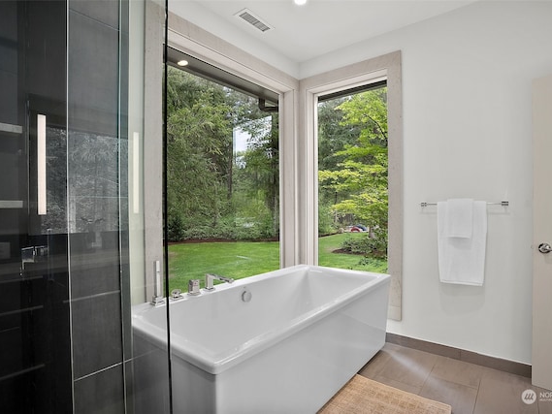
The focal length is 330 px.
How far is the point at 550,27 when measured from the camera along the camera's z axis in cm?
217

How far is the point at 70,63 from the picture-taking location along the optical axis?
62cm

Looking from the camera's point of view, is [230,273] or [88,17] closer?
[88,17]

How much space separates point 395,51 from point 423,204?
4.40 feet

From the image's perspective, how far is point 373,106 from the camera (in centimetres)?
312

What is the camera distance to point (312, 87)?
3.34 metres

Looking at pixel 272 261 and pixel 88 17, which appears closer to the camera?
pixel 88 17

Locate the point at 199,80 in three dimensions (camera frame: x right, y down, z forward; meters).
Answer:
(-0.62, -1.02, 2.67)

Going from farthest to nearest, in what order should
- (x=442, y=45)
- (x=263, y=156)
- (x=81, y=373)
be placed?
(x=263, y=156) > (x=442, y=45) > (x=81, y=373)

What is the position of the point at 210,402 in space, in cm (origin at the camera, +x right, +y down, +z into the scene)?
(-24, 73, 123)

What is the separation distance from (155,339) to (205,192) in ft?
6.61

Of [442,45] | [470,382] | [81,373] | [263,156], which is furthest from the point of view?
[263,156]

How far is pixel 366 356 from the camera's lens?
2376mm

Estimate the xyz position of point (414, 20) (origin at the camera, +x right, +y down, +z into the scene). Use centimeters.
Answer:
(115, -154, 269)

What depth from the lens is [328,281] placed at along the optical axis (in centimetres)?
287

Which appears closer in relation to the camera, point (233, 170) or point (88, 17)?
point (88, 17)

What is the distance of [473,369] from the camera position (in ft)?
7.69

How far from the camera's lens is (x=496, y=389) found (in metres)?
2.10

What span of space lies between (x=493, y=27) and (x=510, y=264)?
172 cm

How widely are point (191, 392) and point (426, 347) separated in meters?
2.08

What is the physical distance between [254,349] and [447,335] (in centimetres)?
190

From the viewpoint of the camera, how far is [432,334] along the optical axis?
2614 mm

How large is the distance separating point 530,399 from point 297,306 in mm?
1669
